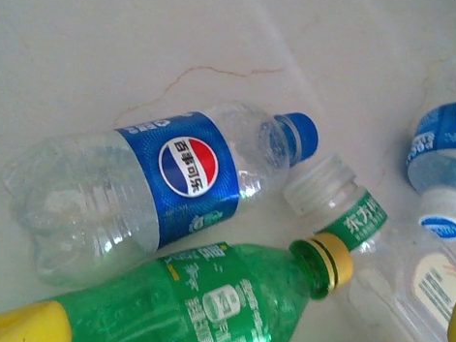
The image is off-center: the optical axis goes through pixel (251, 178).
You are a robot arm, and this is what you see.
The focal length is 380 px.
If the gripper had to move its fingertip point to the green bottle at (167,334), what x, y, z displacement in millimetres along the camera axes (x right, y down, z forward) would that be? (-31, 20, 41)
